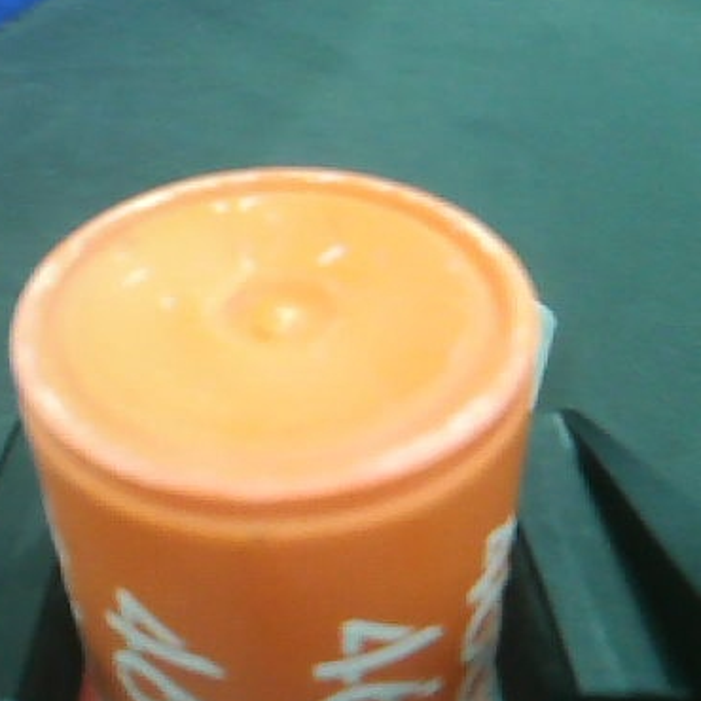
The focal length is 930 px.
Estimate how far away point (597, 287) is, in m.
0.53
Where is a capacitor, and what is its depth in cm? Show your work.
Location: (277, 404)
Edges: (29, 437), (527, 437)
Span in pixels = 527 − 29 = 498 px
Real span ≈ 3.9 cm
Depth = focal length × real span ÷ span in pixels = 930 × 3.9 ÷ 498 = 7.3 cm
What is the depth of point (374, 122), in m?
0.68
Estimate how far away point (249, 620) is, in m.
0.08
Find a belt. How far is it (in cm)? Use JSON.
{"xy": [523, 82], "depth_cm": 74.4}
